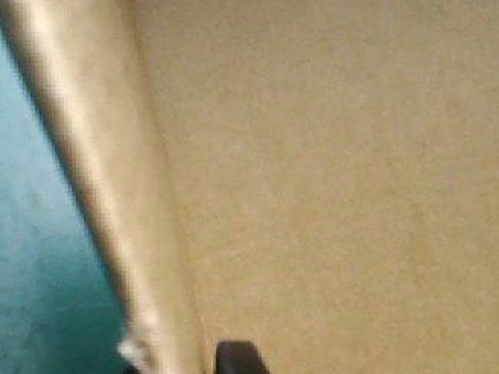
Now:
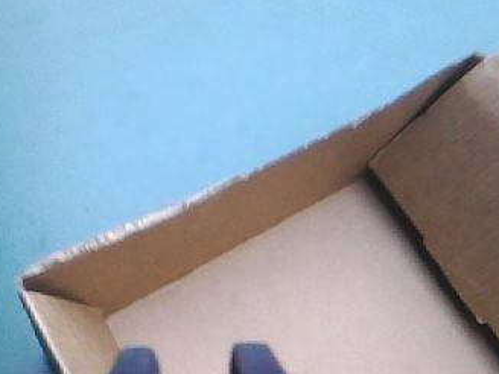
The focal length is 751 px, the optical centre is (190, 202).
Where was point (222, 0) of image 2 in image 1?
out of view
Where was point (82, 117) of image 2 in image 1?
out of view
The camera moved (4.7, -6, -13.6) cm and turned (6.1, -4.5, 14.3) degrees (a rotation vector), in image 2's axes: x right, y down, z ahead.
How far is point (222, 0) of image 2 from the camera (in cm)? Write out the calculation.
Match in image 1: out of view, so can't triangulate
Depth by eye ≈ 54.7 cm
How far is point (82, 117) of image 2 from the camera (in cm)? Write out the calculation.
Match in image 1: out of view, so can't triangulate
Depth by eye ≈ 49.9 cm
